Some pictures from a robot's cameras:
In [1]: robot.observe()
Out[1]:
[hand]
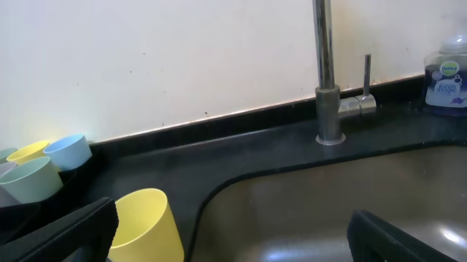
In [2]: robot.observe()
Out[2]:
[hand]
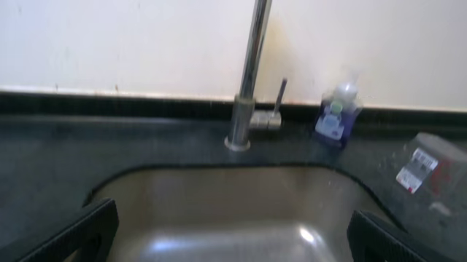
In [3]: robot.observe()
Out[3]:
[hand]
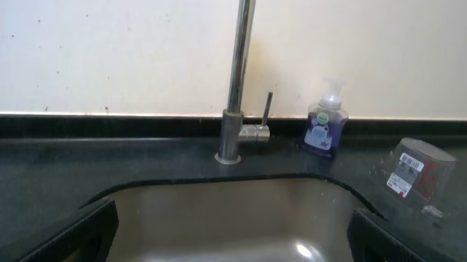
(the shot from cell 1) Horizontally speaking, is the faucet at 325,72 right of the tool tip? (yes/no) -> yes
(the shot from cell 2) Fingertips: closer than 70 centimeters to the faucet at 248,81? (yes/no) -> yes
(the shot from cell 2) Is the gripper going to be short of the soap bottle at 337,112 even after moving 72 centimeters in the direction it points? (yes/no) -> no
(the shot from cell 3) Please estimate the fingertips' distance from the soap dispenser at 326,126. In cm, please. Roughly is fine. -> My estimate: 43 centimeters.
